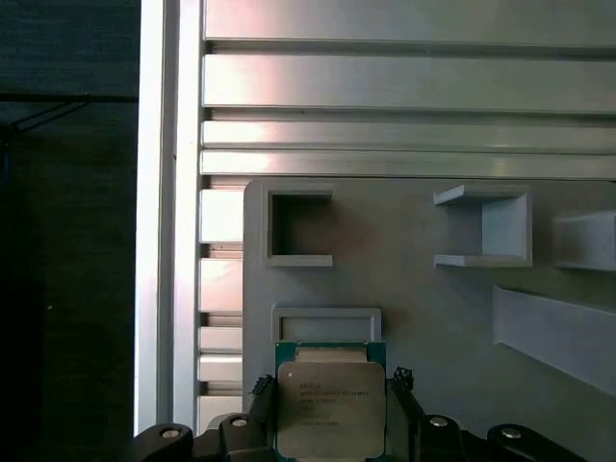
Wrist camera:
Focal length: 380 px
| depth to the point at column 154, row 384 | 21.9 centimetres. |
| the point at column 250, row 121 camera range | 22.2 centimetres. |
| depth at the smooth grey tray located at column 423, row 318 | 21.4 centimetres. |
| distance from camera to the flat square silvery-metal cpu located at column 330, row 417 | 15.2 centimetres. |
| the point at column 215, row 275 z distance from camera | 22.0 centimetres. |
